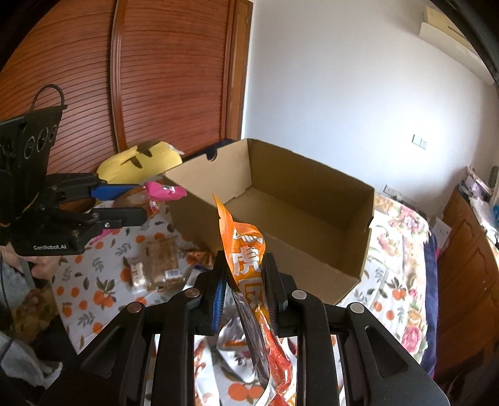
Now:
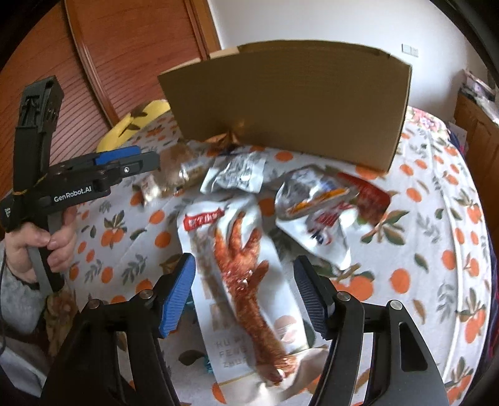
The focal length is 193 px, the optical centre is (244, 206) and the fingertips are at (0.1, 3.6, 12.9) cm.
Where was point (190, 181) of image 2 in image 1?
[169, 286]
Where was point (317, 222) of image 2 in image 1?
[241, 353]
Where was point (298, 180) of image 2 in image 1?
[240, 322]
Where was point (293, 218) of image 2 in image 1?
[227, 350]
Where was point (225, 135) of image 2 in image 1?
[205, 254]
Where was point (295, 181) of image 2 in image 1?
[237, 320]
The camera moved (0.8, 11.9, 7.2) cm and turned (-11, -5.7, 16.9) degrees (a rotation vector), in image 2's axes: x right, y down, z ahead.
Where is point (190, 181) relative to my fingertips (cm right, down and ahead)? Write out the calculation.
Match in image 1: (169, 286)
Lens distortion: too large to triangulate
Depth ≈ 21.2 cm
Right of the camera ≈ -6.1 cm
Down from the camera ≈ -2.8 cm
Offset = (right, down, depth) - fingertips = (-6.1, -2.8, 21.2) - (0.1, 3.6, 12.9) = (-6.2, -6.4, 8.3) cm
Between the fingers? no
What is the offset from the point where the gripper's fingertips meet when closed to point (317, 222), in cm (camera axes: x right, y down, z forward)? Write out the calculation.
Match in image 1: (241, 353)
Lens distortion: too large to triangulate
Depth ≈ 13.6 cm
Right of the camera ≈ 5.4 cm
Down from the camera ≈ 1.1 cm
Offset = (right, down, depth) - fingertips = (5.4, 1.1, 13.6) - (0.1, 3.6, 12.9) = (5.3, -2.5, 0.7) cm
Between the fingers? no
